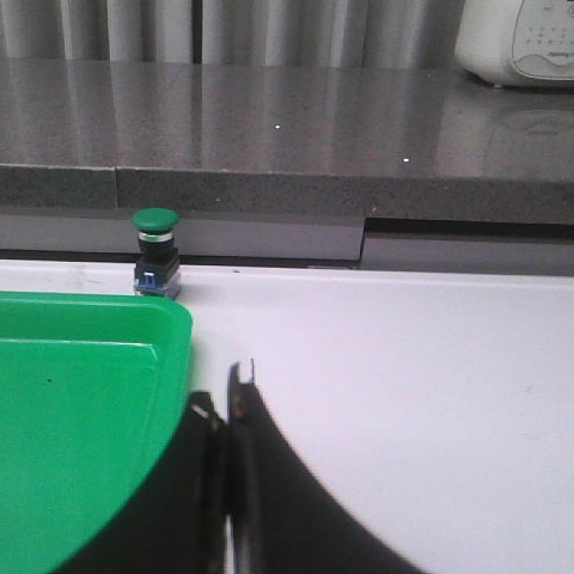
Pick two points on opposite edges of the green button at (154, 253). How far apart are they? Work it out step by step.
Actual size ≈ 3.2 cm
Edges: (140, 254), (178, 253)
Size in pixels = √((178 − 140)² + (254 − 253)²) = 38 px
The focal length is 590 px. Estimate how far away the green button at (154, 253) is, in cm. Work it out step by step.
Distance from the camera = focal length × actual size ÷ size in pixels = 590 × 3.2 ÷ 38 = 49.7 cm
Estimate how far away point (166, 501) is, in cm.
7.5
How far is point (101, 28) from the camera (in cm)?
108.3
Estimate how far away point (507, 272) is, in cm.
55.6
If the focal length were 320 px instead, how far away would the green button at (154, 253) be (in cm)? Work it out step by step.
Distance from the camera = focal length × actual size ÷ size in pixels = 320 × 3.2 ÷ 38 = 26.9 cm
